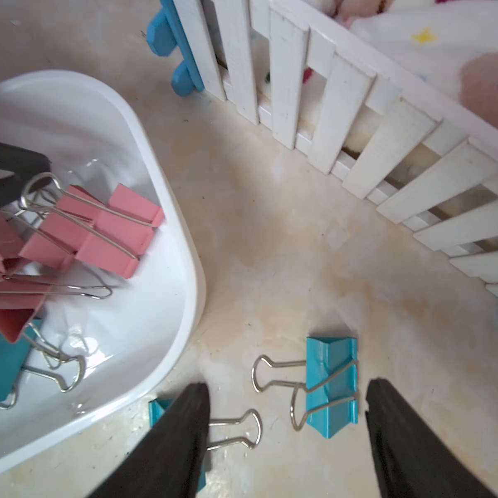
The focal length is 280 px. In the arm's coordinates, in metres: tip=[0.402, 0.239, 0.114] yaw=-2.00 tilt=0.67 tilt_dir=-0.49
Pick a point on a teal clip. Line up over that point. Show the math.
Teal clip: at (330, 388)
Spot straight below the gripper: (278, 355)
Error right in the image ≈ 0.030 m
Error up in the image ≈ -0.016 m
Image right, in the arm's axes = (cos(yaw), sin(yaw)) = (cos(-2.00), sin(-2.00)) = (-0.416, -0.909)
Image up, in the arm's axes = (-sin(yaw), cos(yaw)) = (0.909, -0.416)
Move = error right × image right + error up × image up = 0.030 × (-0.416, -0.909) + (-0.016) × (0.909, -0.416) = (-0.027, -0.021) m
New position = tip + move = (0.402, 0.239) + (-0.027, -0.021) = (0.375, 0.218) m
Length of the move = √((-0.027)² + (-0.021)²) = 0.034 m
Lined up already (within 0.02 m)? 0.034 ≥ 0.02, so no
